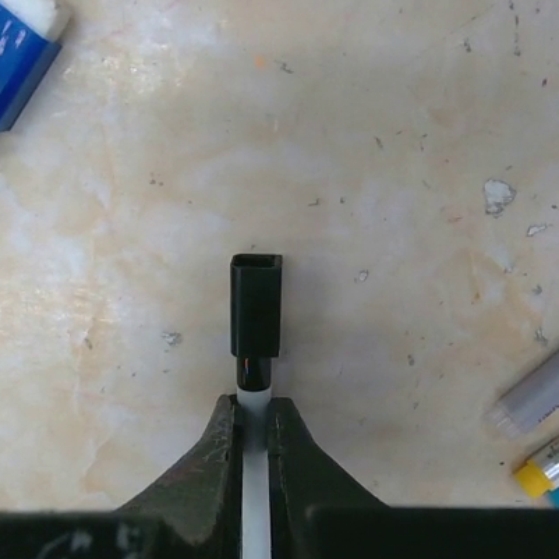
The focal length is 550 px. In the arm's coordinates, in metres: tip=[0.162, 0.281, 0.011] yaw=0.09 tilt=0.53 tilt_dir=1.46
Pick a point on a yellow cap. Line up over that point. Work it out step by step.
Yellow cap: pixel (530, 476)
Where the gripper would land: (262, 397)
Error right in the picture ≈ 0.079 m
Error up in the picture ≈ -0.025 m
Picture right, in the arm's axes = (cos(yaw), sin(yaw)) = (cos(0.09), sin(0.09)) = (0.996, 0.090)
Picture up, in the arm's axes = (-sin(yaw), cos(yaw)) = (-0.090, 0.996)
Move = error right × picture right + error up × picture up = 0.079 × (0.996, 0.090) + (-0.025) × (-0.090, 0.996) = (0.081, -0.018) m
Goal = tip + move = (0.162, 0.281) + (0.081, -0.018) = (0.243, 0.263) m
Length of the move = √(0.081² + (-0.018)²) = 0.083 m
Already lined up (within 0.02 m)? 0.083 ≥ 0.02, so no
